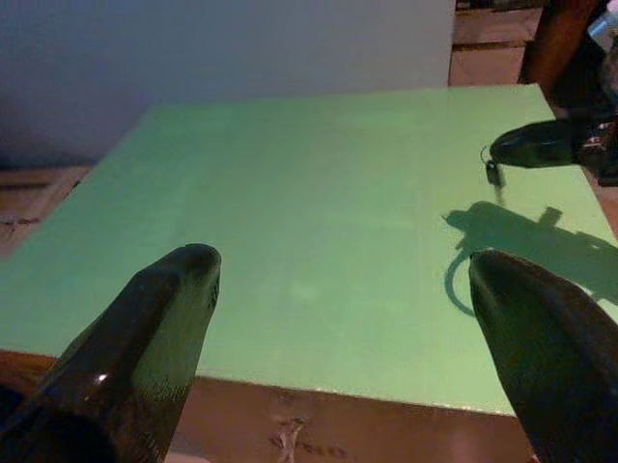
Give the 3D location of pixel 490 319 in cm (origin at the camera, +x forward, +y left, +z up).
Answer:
(9.2, -4.2, -2.0)

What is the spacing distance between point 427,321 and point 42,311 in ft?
1.123

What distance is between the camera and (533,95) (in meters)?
0.527

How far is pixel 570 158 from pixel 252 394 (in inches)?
11.50

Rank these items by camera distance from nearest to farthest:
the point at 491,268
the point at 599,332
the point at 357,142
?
the point at 599,332 < the point at 491,268 < the point at 357,142

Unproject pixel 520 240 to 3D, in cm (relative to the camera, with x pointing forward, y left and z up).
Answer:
(35.3, -18.9, -0.4)

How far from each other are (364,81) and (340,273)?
349 mm

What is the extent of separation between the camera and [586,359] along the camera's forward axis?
0.061m

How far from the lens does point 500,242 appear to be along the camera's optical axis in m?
0.354

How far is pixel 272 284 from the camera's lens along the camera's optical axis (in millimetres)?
347

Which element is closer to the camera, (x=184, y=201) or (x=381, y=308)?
(x=381, y=308)

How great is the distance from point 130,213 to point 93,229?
0.043 m

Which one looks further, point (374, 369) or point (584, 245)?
point (584, 245)

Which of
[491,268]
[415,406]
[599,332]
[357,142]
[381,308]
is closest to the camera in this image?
[599,332]

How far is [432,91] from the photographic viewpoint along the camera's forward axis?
569 mm

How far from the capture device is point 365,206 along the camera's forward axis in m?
0.407

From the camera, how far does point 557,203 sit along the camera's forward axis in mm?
380

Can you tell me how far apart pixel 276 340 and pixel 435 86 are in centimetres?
45.0

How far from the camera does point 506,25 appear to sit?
0.871 metres

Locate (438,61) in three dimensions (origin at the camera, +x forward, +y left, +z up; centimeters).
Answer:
(54.0, -17.6, 24.5)

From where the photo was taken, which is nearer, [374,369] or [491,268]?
[491,268]

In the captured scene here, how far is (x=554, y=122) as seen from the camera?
266 millimetres

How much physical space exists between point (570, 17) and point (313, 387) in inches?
41.14
